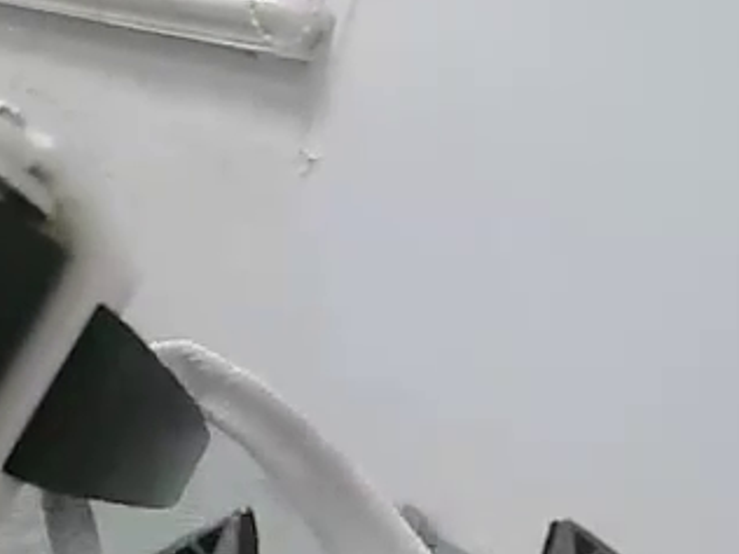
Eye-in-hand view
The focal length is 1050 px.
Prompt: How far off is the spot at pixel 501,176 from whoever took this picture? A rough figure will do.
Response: Maybe 52 centimetres.

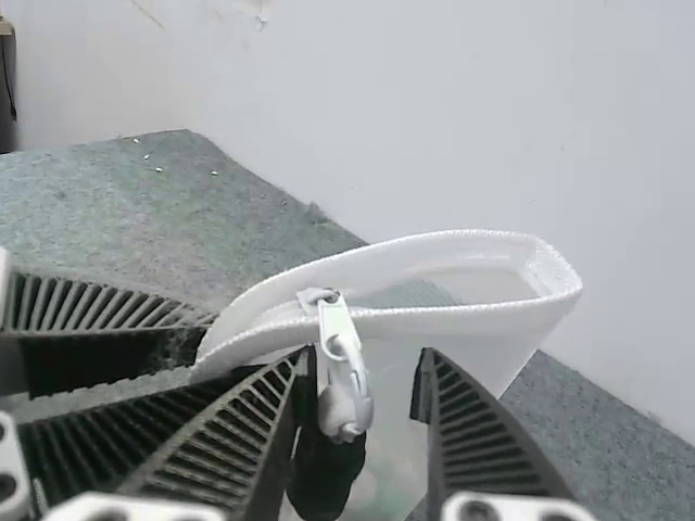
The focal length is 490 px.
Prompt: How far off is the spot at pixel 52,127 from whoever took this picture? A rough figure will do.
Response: Maybe 89 centimetres.

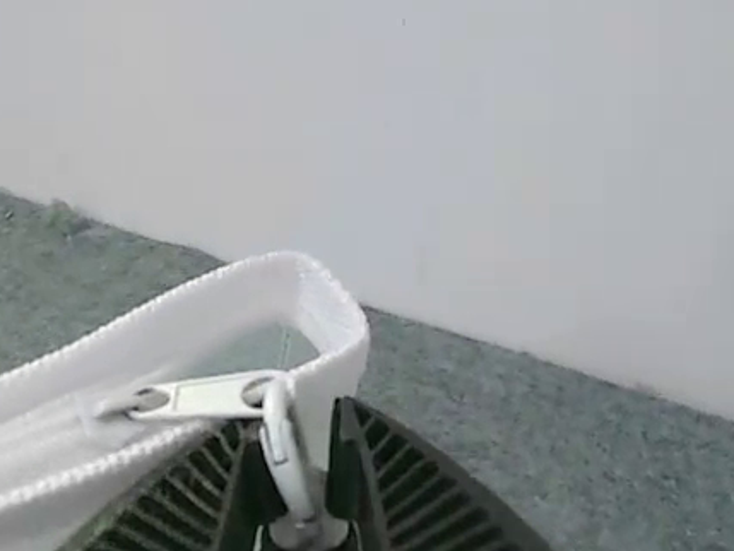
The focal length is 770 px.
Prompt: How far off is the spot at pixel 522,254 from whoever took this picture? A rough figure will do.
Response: Maybe 47 centimetres.

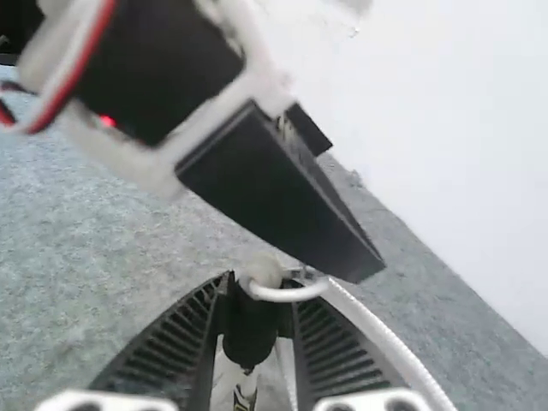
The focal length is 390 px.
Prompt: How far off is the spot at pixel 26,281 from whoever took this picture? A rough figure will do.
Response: Maybe 27 centimetres.

